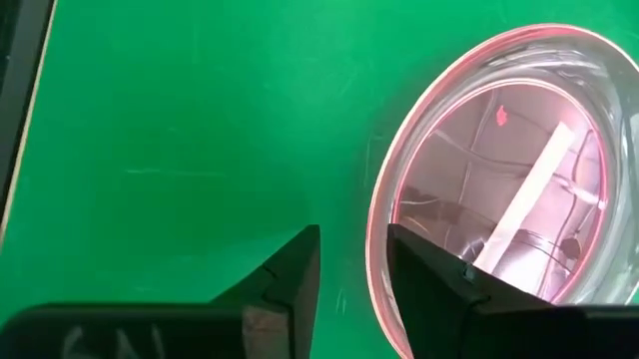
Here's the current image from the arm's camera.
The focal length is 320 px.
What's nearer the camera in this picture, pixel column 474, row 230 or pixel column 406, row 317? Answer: Pixel column 406, row 317.
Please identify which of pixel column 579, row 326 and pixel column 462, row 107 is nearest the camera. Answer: Pixel column 579, row 326.
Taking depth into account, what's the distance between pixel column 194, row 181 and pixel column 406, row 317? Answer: 3.2 inches.
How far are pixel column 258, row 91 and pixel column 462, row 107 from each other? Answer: 3.2 inches.
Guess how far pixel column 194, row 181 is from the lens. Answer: 4.5 inches.
